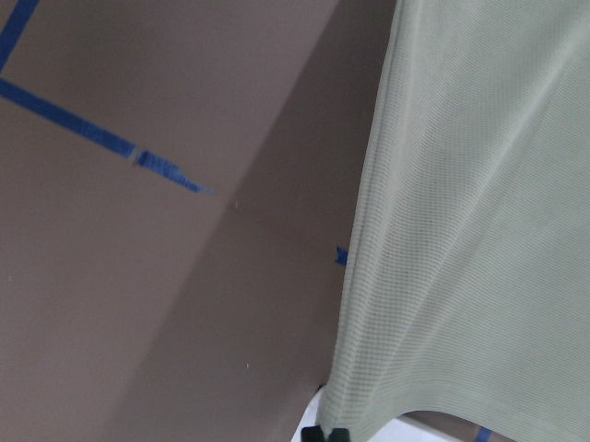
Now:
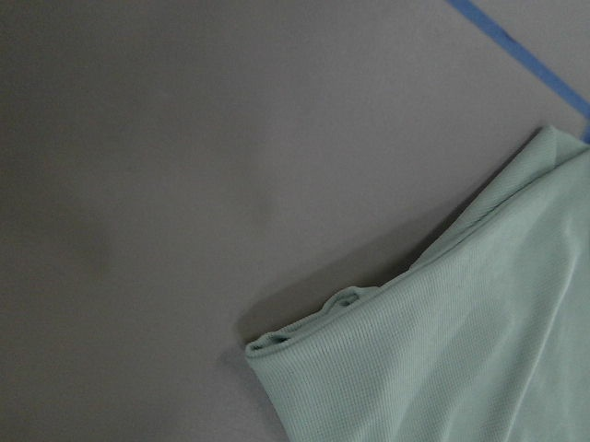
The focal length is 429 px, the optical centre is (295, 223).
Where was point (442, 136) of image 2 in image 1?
out of view
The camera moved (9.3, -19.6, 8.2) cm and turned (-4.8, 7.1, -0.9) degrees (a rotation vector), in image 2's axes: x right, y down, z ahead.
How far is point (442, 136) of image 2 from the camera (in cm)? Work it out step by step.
Same point in image 1: out of view, so can't triangulate
Depth: about 22.0 cm
